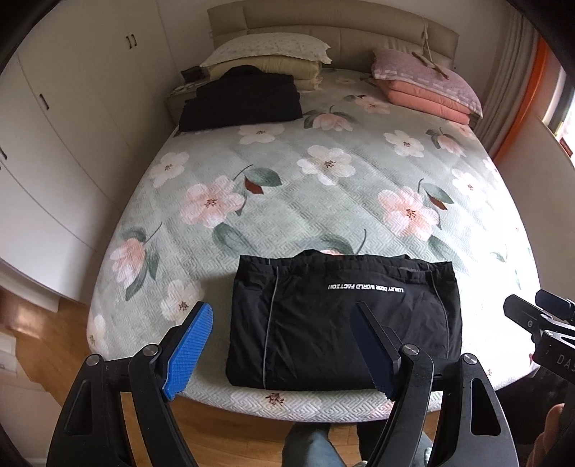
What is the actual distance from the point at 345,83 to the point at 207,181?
3.610ft

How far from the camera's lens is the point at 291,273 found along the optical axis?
468 millimetres

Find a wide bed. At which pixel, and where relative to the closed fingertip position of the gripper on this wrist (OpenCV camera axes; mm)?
(323, 186), offset (122, -213, 533)

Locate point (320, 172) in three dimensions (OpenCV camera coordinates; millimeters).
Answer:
(118, -236, 694)

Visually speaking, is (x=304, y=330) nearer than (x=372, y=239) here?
Yes

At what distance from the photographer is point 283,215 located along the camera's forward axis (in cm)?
61.8

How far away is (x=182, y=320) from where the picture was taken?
49.2 centimetres

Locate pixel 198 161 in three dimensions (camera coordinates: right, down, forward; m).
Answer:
(-0.329, -0.322, 0.767)

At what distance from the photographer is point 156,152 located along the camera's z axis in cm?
157.0

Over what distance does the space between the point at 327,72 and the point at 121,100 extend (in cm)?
150.8

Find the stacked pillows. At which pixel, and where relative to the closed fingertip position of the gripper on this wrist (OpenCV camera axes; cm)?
(266, 58), offset (-9.6, -104.1, 74.7)

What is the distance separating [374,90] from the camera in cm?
105.3

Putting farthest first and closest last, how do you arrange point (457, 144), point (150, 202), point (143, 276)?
point (457, 144) > point (150, 202) > point (143, 276)

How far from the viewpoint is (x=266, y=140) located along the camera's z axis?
79.6 cm

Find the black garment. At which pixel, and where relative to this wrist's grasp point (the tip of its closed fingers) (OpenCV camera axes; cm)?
(341,323), offset (10.4, 10.8, 24.3)

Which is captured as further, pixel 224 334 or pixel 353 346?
pixel 224 334

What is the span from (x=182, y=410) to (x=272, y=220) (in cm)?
103.7

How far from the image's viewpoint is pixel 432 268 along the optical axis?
0.465m

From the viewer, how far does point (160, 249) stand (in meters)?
0.591

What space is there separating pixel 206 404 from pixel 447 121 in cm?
171.8
